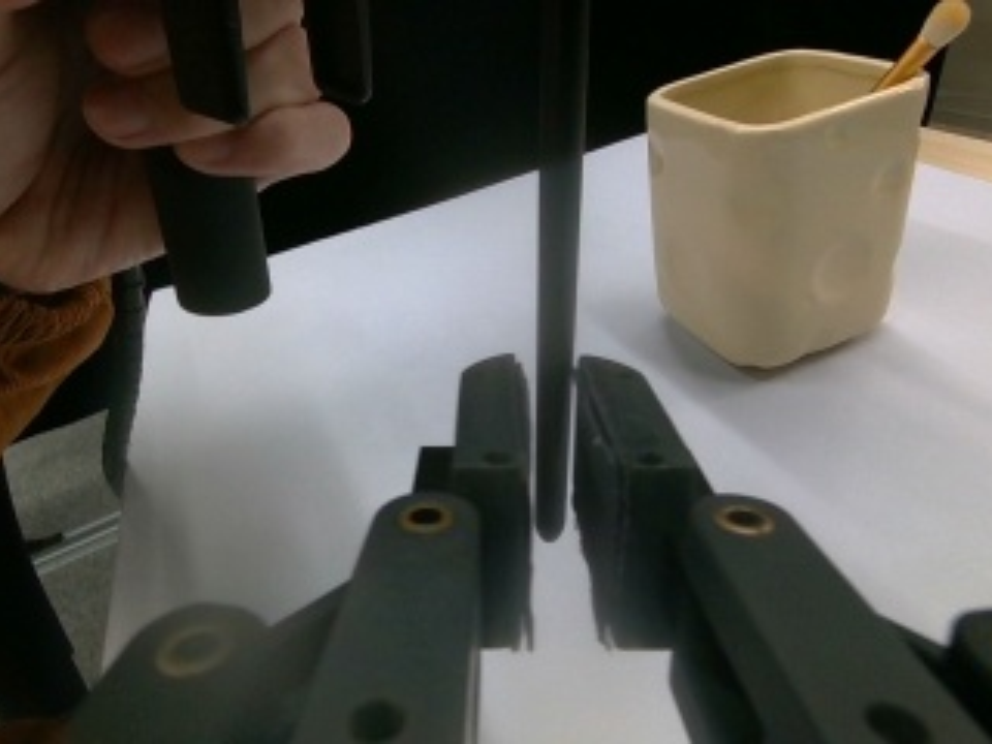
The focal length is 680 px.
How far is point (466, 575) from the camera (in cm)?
6.0
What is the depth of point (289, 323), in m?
0.419
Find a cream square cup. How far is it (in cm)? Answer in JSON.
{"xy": [782, 147], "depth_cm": 23.0}
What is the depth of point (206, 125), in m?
0.138
